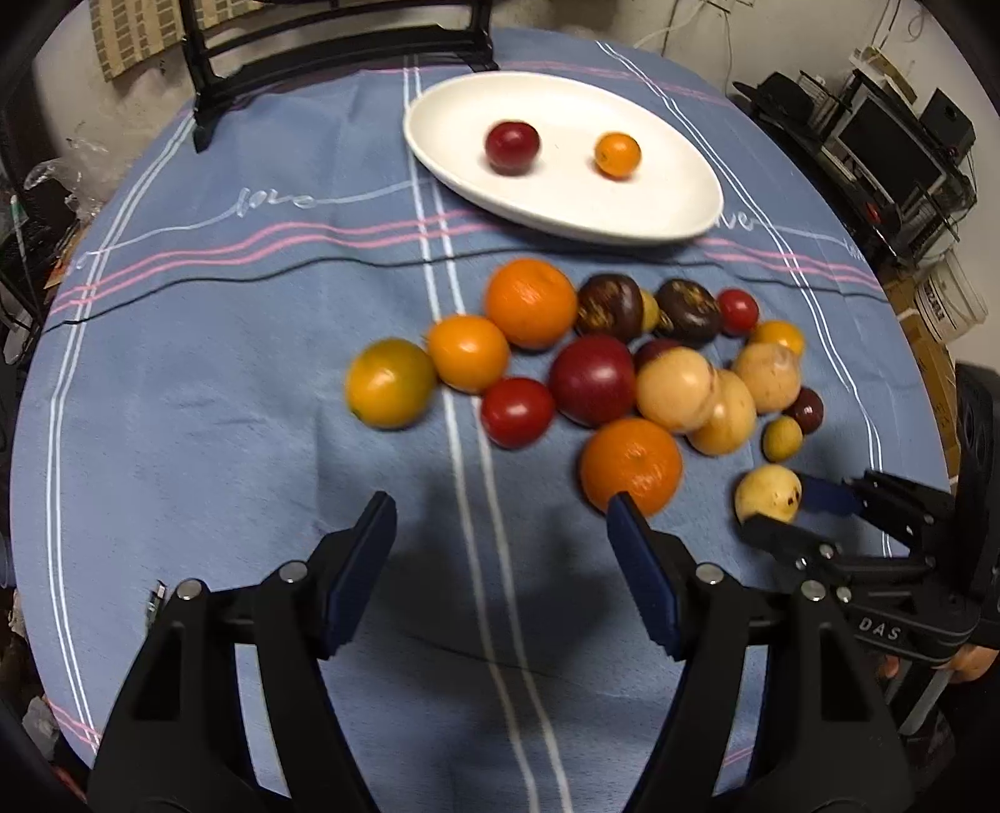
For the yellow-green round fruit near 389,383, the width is 4cm.
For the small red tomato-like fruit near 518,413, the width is 3cm.
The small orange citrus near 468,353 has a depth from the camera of 16cm.
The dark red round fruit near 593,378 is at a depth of 16cm.
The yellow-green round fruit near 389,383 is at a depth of 15cm.
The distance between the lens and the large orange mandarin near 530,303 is 17cm.
